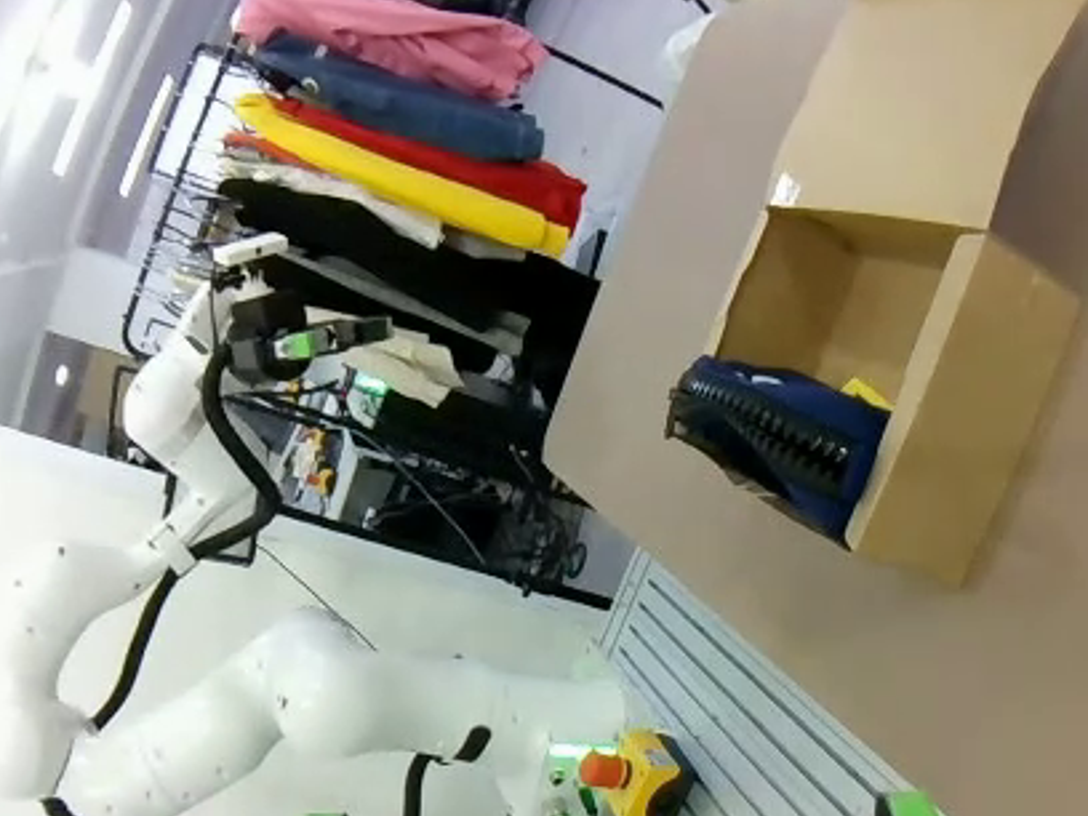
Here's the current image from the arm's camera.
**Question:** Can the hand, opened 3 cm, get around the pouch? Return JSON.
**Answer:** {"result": false}

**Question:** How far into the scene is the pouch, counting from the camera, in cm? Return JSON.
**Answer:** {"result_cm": 51.8}

